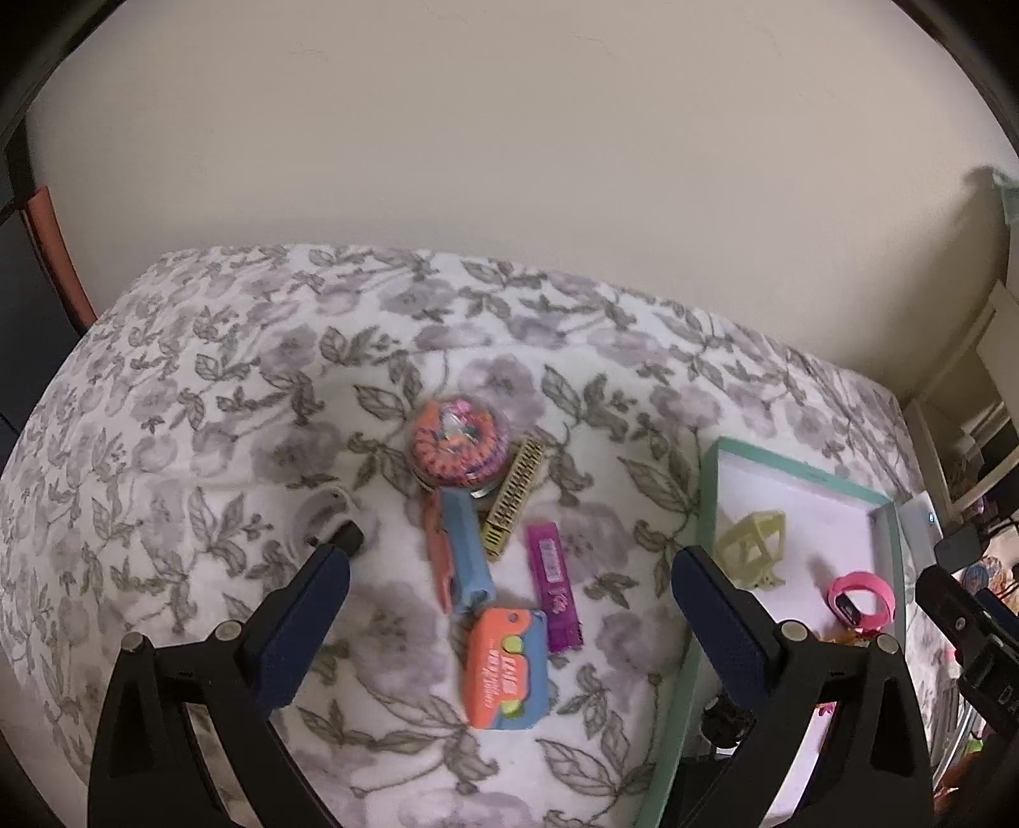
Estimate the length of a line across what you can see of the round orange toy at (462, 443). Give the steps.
Actual size ≈ 6.4 cm
Edge pixels: (410, 443), (510, 443)
Size in pixels = 510 − 410 = 100 px
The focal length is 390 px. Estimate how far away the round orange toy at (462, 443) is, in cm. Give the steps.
Distance from the camera = focal length × actual size / size in pixels = 390 × 6.4 / 100 = 25.0 cm
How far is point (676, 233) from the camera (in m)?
0.352
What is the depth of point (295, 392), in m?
0.293
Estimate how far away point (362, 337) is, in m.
0.334
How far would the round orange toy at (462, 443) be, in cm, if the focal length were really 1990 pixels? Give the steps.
Distance from the camera = focal length × actual size / size in pixels = 1990 × 6.4 / 100 = 127.4 cm
